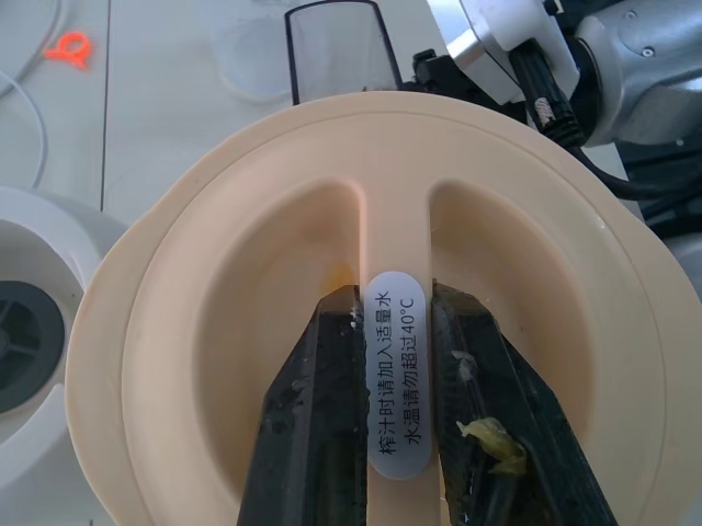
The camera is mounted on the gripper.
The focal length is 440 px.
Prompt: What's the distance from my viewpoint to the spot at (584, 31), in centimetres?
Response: 18.6 centimetres

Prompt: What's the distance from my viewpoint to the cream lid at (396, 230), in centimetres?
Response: 9.5 centimetres

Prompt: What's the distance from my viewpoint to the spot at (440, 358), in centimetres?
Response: 7.6 centimetres

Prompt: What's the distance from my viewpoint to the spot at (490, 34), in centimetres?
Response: 15.6 centimetres

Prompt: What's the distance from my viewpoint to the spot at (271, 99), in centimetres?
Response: 32.6 centimetres

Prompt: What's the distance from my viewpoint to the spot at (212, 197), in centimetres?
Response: 10.1 centimetres

